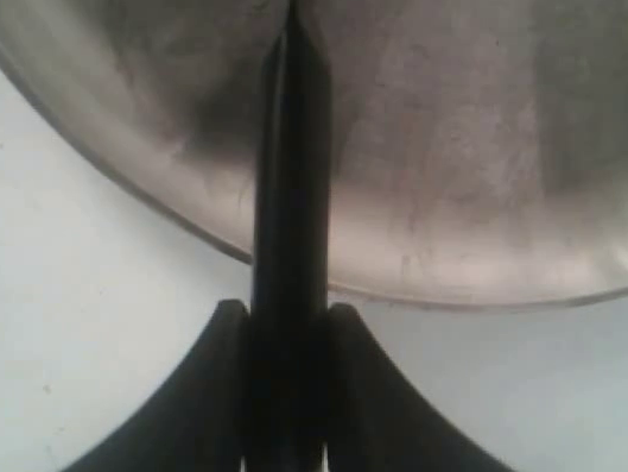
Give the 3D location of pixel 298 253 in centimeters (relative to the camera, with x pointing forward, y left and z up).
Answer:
(11.1, 0.3, -0.3)

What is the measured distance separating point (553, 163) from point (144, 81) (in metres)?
0.101

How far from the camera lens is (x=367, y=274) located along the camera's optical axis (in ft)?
0.497

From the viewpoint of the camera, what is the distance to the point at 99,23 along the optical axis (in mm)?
127

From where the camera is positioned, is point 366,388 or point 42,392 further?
point 42,392

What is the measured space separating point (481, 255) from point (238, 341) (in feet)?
0.256

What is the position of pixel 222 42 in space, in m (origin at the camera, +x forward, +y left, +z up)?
(0.131, 0.021, 0.044)

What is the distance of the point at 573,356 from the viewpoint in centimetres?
17.3

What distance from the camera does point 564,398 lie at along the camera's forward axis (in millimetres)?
178

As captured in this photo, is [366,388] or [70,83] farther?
[70,83]

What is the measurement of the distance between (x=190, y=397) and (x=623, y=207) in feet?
0.399

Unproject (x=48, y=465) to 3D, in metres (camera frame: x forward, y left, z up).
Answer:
(0.176, 0.080, -0.069)

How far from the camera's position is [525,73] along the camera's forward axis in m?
0.141

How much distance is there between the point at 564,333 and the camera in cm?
17.0

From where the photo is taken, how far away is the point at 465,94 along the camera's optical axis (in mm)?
142

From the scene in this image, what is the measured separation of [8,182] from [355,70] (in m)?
0.092

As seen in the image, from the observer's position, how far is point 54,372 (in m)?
0.167

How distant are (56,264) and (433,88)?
0.355 ft

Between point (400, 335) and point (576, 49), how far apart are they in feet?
0.279

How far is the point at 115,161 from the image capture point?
136mm
